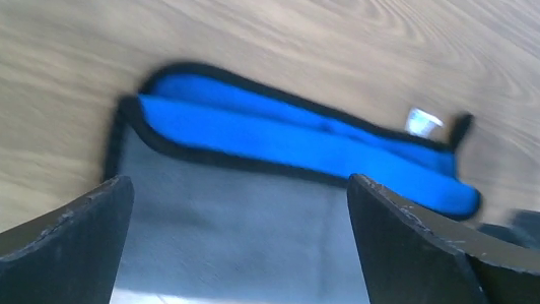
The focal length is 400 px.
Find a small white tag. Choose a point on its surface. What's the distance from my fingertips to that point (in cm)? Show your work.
Where the fingertips would meet: pixel (236, 180), depth ≈ 14.9 cm
Small white tag: pixel (420, 122), depth ≈ 32.5 cm
Ahead = object depth − fingertip depth = 32.5 − 14.9 = 17.6 cm
Right of the fingertips ≈ 14.9 cm
Down from the fingertips ≈ -2.6 cm
Straight-line distance = √(ahead² + right² + down²) = √(17.6² + 14.9² + (-2.6)²) = 23.2 cm
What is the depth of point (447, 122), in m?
0.339
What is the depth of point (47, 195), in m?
0.203
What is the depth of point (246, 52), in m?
0.254
